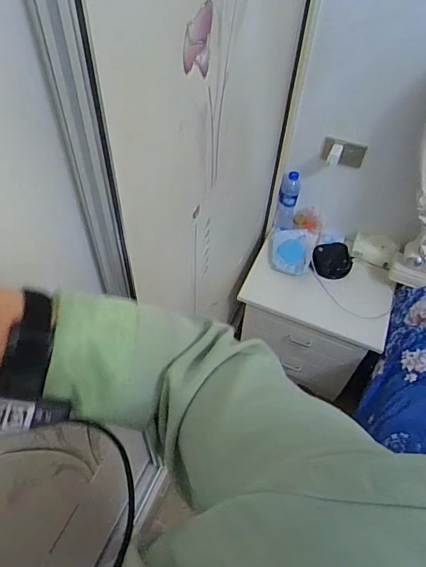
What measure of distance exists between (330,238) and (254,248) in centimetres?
29.1

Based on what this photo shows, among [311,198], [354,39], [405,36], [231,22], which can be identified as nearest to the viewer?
[231,22]

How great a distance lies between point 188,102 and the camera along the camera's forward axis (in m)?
0.564

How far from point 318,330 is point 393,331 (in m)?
0.215

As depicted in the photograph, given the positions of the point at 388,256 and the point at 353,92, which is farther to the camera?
the point at 388,256

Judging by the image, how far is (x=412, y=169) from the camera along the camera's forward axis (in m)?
1.135

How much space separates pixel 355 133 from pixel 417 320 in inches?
23.42

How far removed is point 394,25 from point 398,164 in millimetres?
364

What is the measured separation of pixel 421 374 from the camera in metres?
1.165

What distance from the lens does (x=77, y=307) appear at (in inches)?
12.57

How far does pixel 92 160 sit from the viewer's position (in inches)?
15.63

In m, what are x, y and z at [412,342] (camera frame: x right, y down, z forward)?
(0.572, 0.168, 1.216)

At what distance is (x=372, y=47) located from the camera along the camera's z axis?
1174 millimetres

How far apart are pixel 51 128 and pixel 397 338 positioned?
114.1cm

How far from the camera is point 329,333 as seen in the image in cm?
131.0

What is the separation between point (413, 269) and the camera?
4.262 feet

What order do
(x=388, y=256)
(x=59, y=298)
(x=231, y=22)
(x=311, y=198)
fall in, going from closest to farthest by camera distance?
(x=59, y=298), (x=231, y=22), (x=388, y=256), (x=311, y=198)

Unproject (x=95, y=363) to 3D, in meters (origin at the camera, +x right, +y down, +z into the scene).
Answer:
(-0.089, 0.060, 0.308)

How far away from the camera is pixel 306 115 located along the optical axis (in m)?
1.423

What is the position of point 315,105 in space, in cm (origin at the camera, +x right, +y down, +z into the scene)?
(34.2, -59.8, 138.2)

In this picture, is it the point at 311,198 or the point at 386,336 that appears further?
the point at 311,198

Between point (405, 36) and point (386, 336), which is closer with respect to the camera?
point (405, 36)

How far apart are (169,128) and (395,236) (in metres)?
1.003
